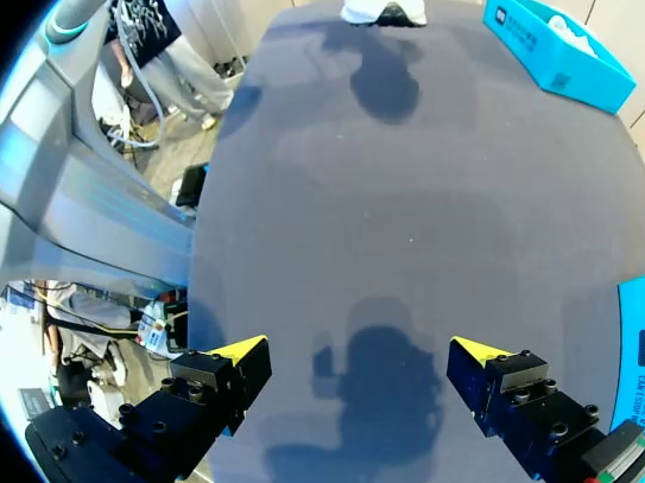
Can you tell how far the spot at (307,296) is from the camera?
The spot at (307,296) sits about 27.9 centimetres away.

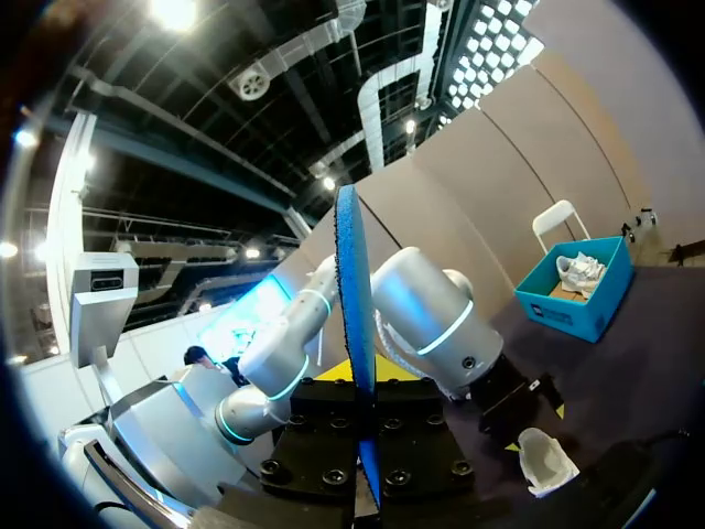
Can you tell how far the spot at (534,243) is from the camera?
The spot at (534,243) sits about 165.5 centimetres away.

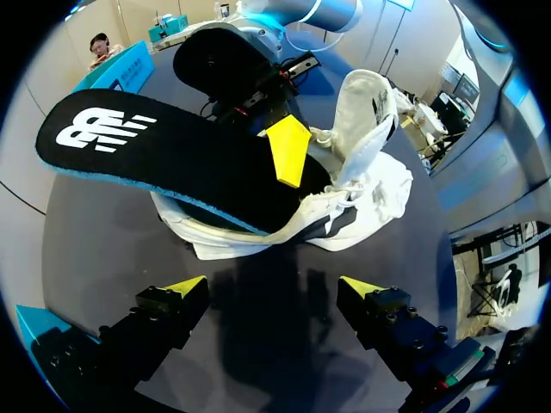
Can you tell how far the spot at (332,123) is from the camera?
The spot at (332,123) sits about 28.3 centimetres away.

